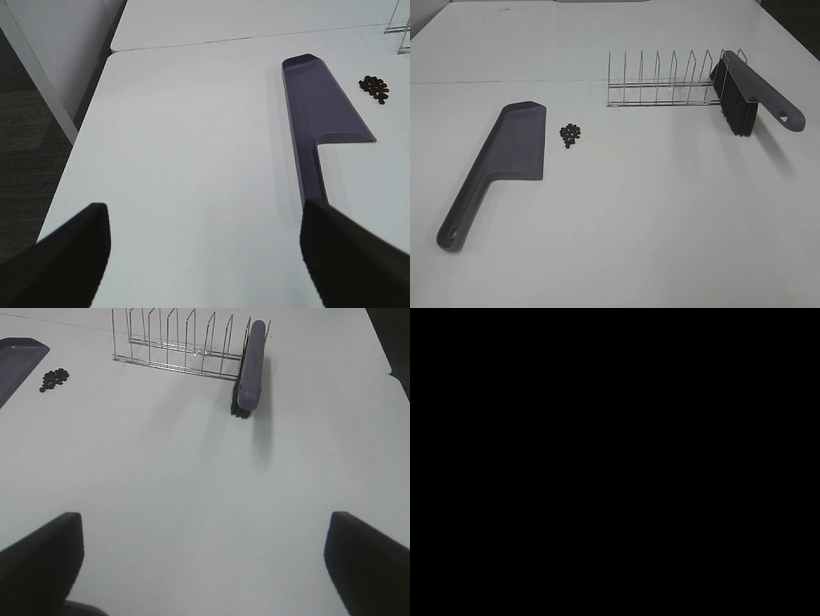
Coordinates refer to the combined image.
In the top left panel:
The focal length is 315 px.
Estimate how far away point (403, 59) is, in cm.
57.5
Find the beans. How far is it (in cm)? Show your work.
Position in the image: (374, 88)
Edge pixels: (363, 77), (388, 97)
Size in pixels = √((388 - 363)² + (97 - 77)²) = 32 px
True size ≈ 5.5 cm
Depth = focal length × true size / size in pixels = 315 × 5.5 / 32 = 54.1 cm
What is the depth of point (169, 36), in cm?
72.2
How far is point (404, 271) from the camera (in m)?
0.073
